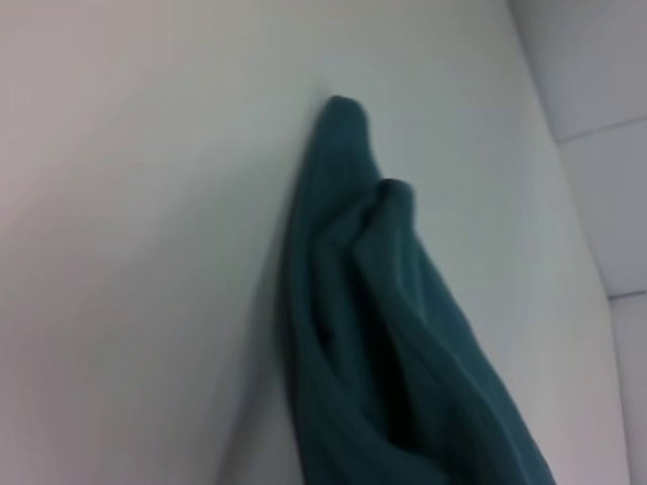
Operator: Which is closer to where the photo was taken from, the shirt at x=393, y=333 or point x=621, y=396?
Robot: shirt at x=393, y=333
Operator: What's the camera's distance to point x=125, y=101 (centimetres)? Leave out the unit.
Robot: 17.6
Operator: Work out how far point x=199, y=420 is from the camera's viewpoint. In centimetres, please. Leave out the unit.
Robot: 17.7
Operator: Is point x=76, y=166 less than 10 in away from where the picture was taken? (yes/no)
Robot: yes
